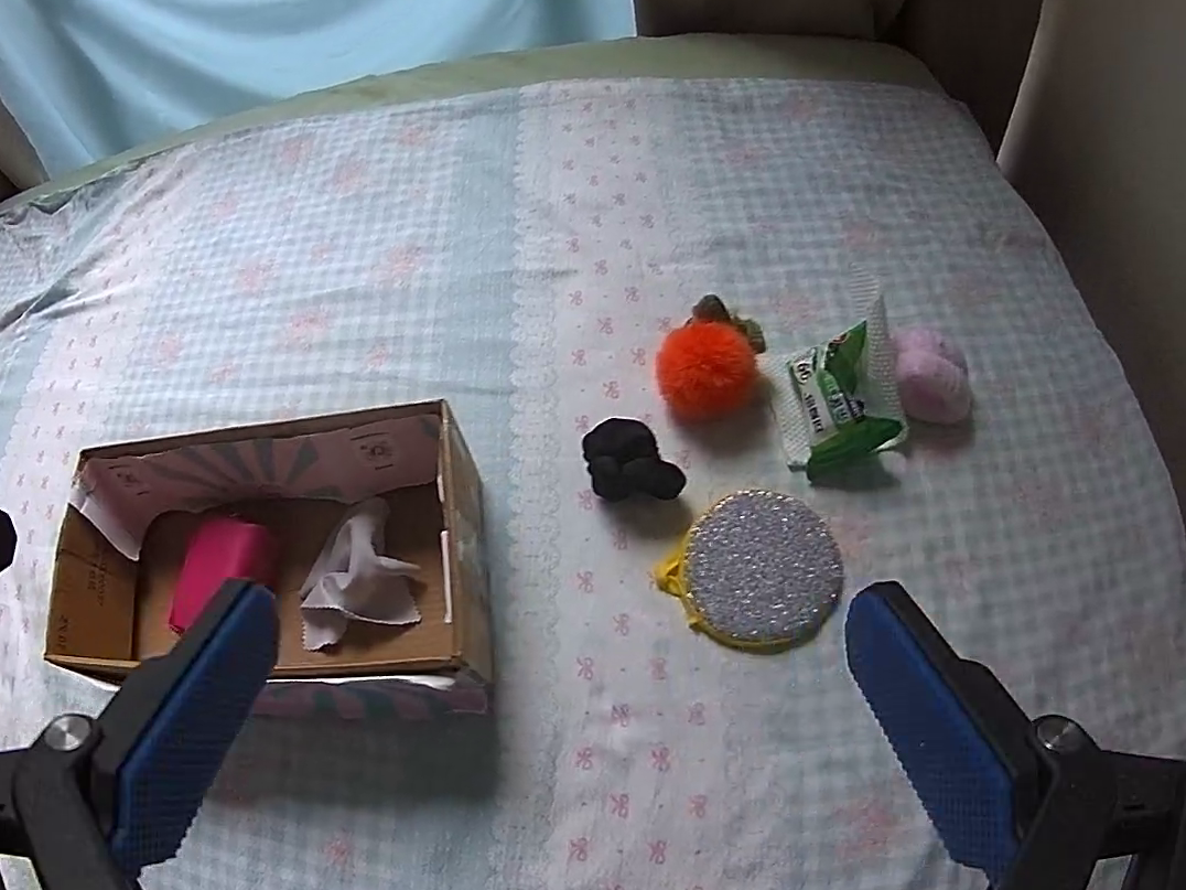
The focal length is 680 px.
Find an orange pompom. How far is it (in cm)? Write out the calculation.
Pixel: (705, 365)
Edge pixels: (658, 388), (752, 350)
Apparent span = √((752 − 658)² + (388 − 350)²) = 101 px
Real span ≈ 7.3 cm
Distance from the camera = focal length × real span / apparent span = 680 × 7.3 / 101 = 49.1 cm
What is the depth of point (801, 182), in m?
0.62
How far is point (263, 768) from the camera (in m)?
0.39
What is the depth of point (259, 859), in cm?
35.0
